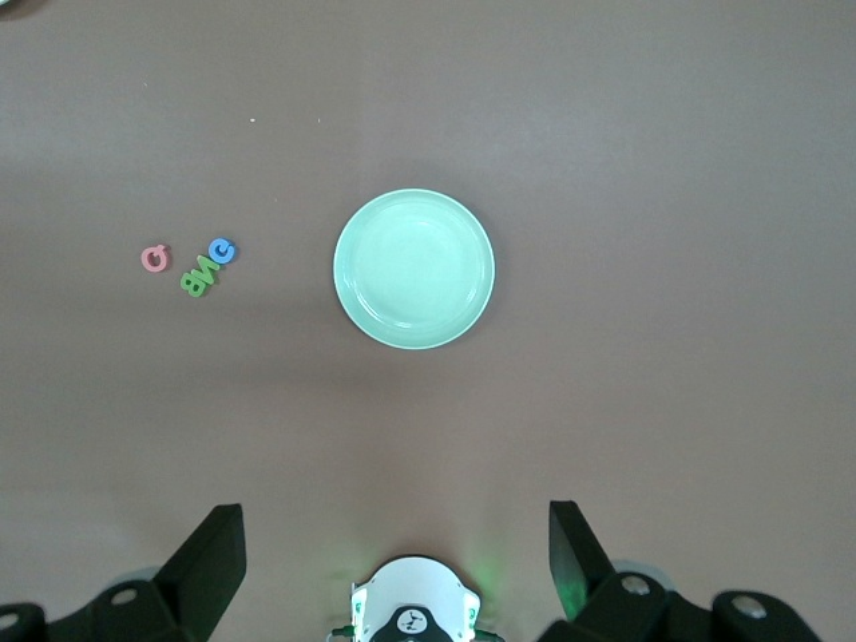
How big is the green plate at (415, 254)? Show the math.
Physical span ≈ 19.8 cm
Edge pixels: (333, 268), (494, 268)
Span in pixels = 494 − 333 = 161 px
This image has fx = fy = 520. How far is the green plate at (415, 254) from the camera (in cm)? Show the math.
Distance = focal length × physical span ÷ span in pixels = 520 × 19.8 ÷ 161 = 64.0 cm
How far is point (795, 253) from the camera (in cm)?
64.5
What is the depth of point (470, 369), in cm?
68.8
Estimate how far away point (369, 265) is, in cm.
65.7
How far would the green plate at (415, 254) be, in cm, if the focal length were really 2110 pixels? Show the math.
Distance = focal length × physical span ÷ span in pixels = 2110 × 19.8 ÷ 161 = 259.5 cm
